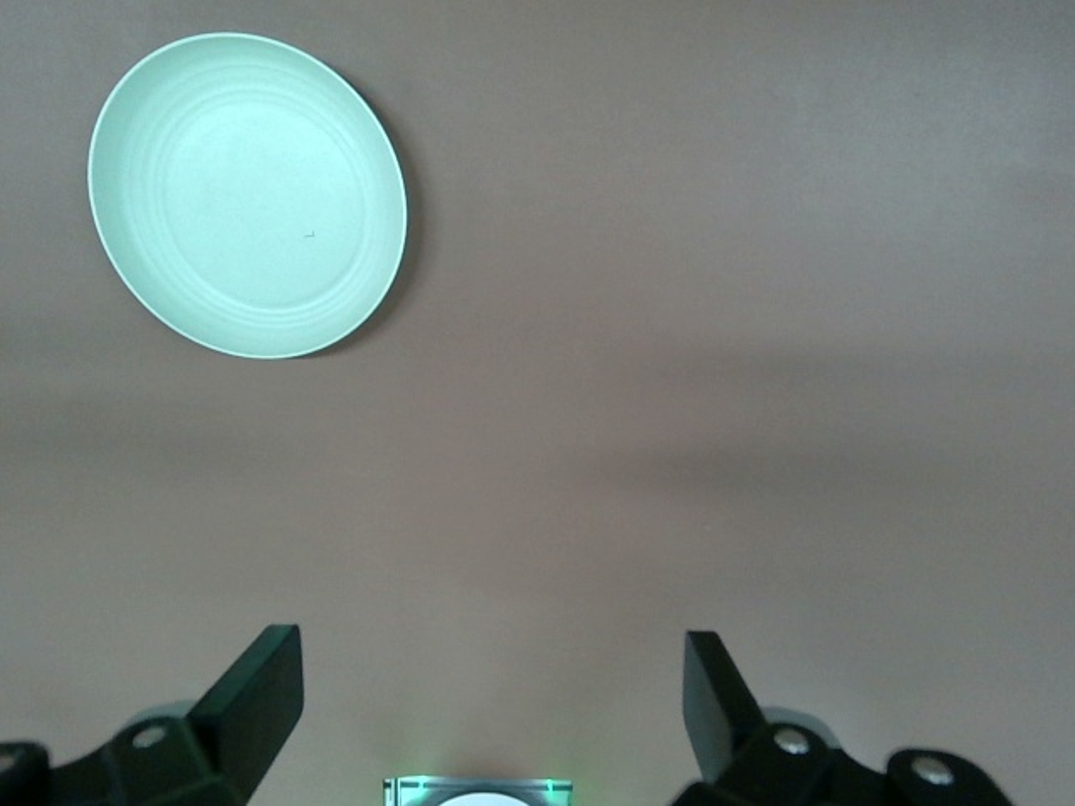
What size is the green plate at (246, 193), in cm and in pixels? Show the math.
Physical span ≈ 22.7 cm
Edge pixels: (135, 297), (359, 95)
Span in the image = sqrt((359 - 135)^2 + (297 - 95)^2) = 302 px
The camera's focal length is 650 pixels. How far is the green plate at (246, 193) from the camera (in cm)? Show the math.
Distance = focal length * physical span / span in the image = 650 * 22.7 / 302 = 48.9 cm
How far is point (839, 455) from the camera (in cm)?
56.4
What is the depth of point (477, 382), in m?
0.535
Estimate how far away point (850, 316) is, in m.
0.528
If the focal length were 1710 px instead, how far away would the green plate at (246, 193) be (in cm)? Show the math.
Distance = focal length * physical span / span in the image = 1710 * 22.7 / 302 = 128.5 cm
